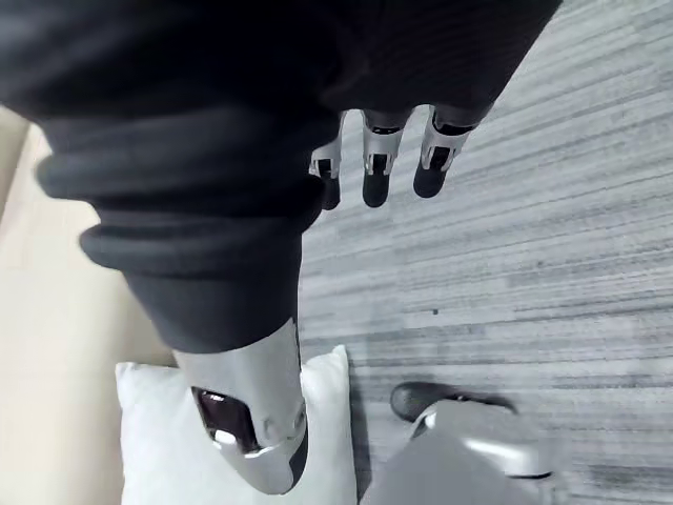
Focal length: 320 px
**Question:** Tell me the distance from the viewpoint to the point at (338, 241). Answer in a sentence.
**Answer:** From the lens, the point at (338, 241) is about 72.8 centimeters away.

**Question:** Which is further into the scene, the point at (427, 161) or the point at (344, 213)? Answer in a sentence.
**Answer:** Of the point at (427, 161) and the point at (344, 213), the one with the larger depth is the point at (344, 213).

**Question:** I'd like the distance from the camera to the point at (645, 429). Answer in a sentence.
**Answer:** In this image, the depth of the point at (645, 429) is roughly 41.7 centimeters.

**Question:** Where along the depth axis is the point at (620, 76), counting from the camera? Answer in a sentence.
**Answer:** In this image, the depth of the point at (620, 76) is roughly 53.8 centimeters.

